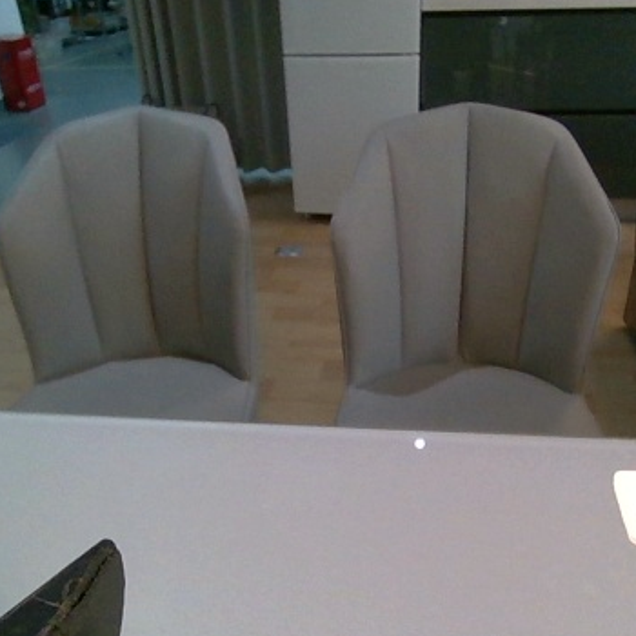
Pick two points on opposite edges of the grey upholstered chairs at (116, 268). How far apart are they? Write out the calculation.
Physical size ≈ 45.1 cm
Opposite edges: (3, 276), (252, 260)
Apparent size = √((252 − 3)² + (276 − 260)²) = 250 px
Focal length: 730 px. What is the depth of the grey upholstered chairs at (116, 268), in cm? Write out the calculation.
Distance = focal length × physical size / apparent size = 730 × 45.1 / 250 = 131.7 cm
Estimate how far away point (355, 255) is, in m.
1.194
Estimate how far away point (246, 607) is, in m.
0.563
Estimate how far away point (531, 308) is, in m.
1.246
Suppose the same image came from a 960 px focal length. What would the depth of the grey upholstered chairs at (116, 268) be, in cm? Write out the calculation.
Distance = focal length × physical size / apparent size = 960 × 45.1 / 250 = 173.2 cm
